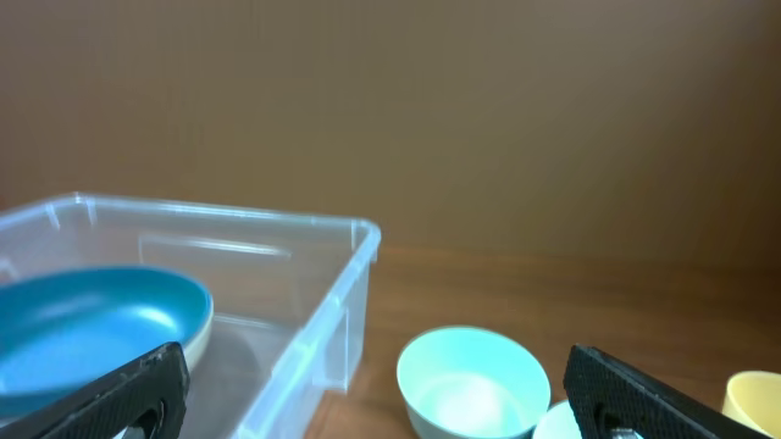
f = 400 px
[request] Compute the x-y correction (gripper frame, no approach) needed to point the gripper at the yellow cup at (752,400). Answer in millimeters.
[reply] Shift 243 mm right and 149 mm down.
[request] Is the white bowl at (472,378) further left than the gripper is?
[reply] No.
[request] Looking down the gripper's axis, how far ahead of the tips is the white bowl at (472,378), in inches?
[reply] 7.9 in or so.
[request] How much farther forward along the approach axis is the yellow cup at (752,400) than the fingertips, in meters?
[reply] Still 0.119 m.
